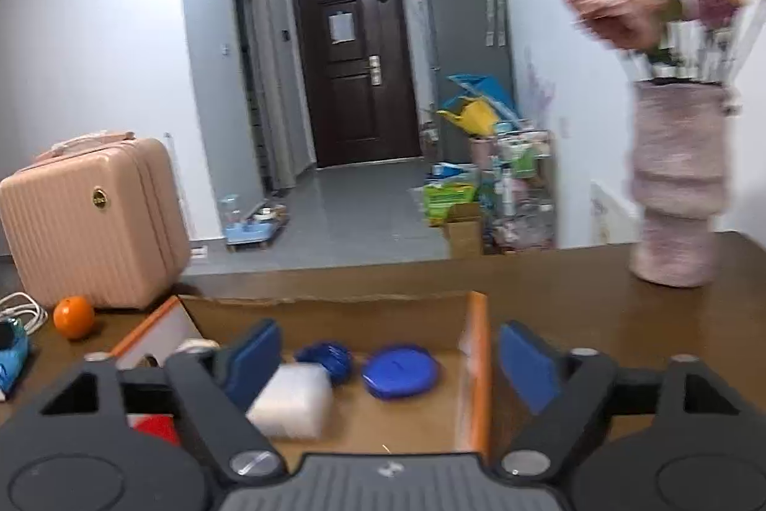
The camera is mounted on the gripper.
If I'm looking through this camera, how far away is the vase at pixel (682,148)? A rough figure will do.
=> approximately 41 cm
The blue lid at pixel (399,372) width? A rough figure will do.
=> approximately 7 cm
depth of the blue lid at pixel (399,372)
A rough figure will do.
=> approximately 39 cm
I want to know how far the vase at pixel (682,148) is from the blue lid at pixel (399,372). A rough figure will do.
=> approximately 36 cm
